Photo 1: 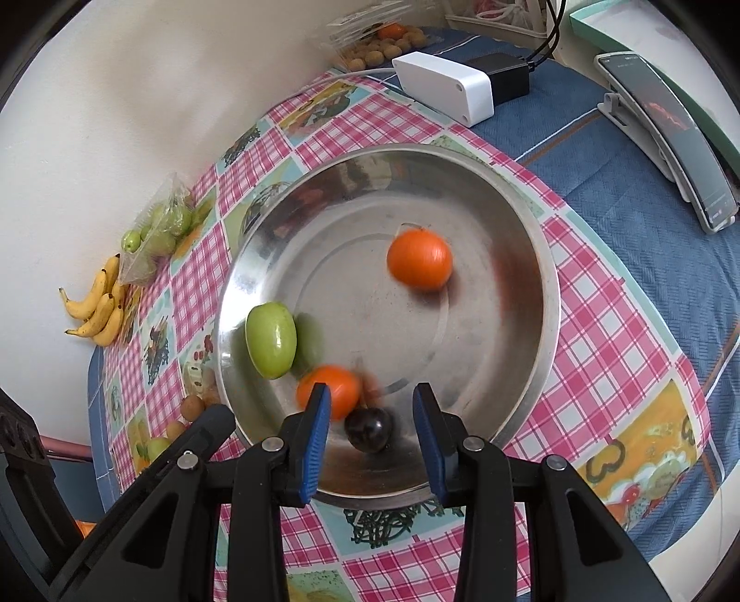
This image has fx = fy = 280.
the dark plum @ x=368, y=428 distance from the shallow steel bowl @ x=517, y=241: 13.0cm.
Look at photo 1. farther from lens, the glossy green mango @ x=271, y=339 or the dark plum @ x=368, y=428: The glossy green mango.
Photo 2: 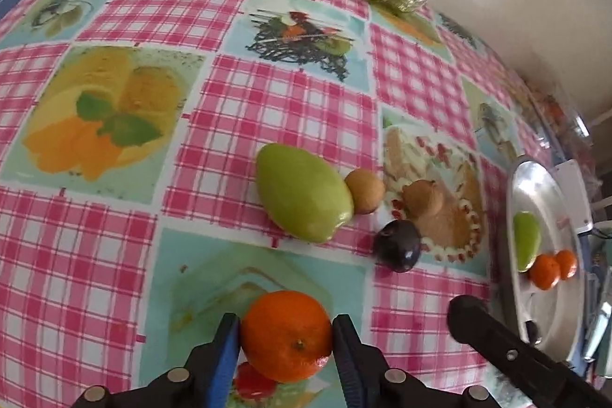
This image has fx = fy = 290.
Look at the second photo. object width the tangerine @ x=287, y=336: 3.7cm.
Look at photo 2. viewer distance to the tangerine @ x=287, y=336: 10.8cm.
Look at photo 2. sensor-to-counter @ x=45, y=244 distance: 11.4cm.
